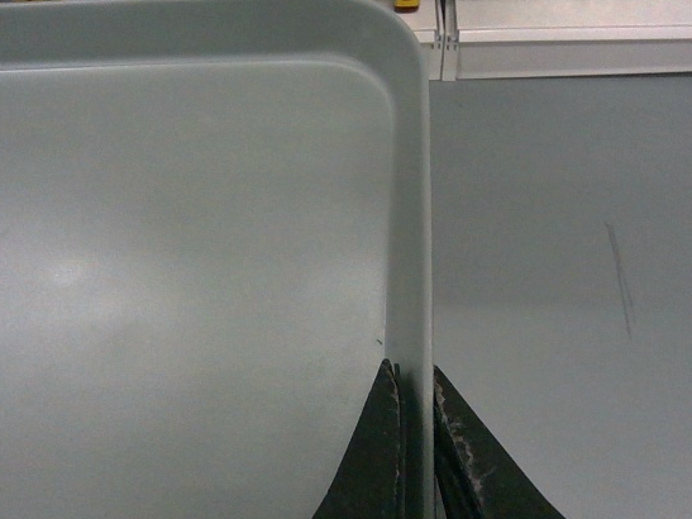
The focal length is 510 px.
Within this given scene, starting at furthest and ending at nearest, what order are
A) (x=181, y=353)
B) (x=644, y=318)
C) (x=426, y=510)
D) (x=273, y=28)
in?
(x=644, y=318) → (x=273, y=28) → (x=181, y=353) → (x=426, y=510)

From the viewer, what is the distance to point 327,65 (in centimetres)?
14.0

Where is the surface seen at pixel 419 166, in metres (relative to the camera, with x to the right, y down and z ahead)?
(0.016, -0.020, 0.108)

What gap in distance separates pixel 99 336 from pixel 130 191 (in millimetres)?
39

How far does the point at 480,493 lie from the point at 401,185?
7.2 cm

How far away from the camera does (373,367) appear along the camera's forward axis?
0.103 m

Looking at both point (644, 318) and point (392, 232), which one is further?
point (644, 318)

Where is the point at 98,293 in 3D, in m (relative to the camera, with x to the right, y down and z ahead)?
(-0.057, 0.008, 0.118)

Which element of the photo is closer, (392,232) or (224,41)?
(392,232)

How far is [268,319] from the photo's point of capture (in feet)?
0.369

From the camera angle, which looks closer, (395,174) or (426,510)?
(426,510)

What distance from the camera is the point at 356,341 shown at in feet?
0.350

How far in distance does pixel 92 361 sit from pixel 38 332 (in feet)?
0.052

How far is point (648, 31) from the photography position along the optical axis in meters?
1.273

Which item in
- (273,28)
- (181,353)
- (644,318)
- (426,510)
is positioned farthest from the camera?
(644,318)

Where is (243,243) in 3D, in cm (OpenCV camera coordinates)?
(-2.4, -0.4, 12.2)

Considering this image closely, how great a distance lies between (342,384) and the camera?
103 mm

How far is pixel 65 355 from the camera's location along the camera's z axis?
0.368ft

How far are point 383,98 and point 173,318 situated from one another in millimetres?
77

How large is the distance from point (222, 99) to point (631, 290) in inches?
43.16

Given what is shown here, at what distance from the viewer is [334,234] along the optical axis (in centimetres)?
12.0

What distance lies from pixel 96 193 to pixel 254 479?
0.083 meters

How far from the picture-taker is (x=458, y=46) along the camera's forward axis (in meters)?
1.367
